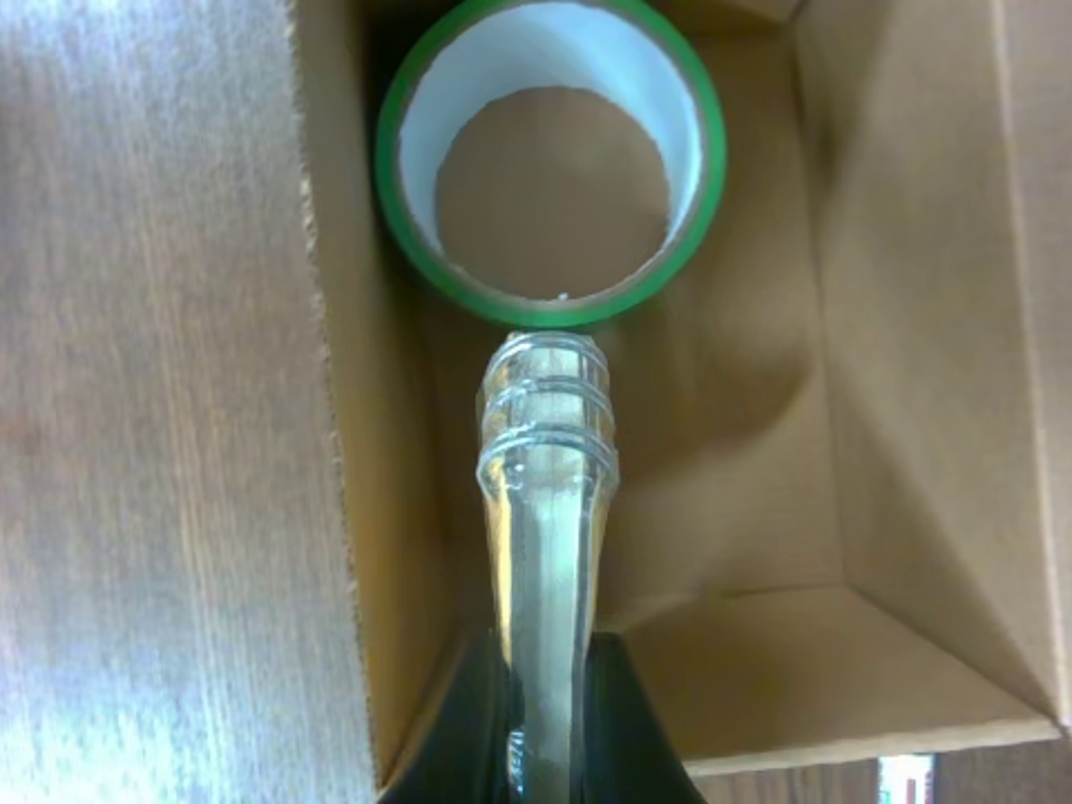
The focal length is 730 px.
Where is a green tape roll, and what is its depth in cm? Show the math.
Position in the image: (503, 45)
Endpoints: (376, 164), (724, 164)
Span in pixels = 724 - 376 = 348 px
True span ≈ 9.0 cm
Depth = focal length × true span / span in pixels = 730 × 9.0 / 348 = 18.9 cm
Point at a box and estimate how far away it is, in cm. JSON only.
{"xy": [936, 561], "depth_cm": 17.8}
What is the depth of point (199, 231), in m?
0.239
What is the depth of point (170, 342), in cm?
24.0
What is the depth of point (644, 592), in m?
0.238
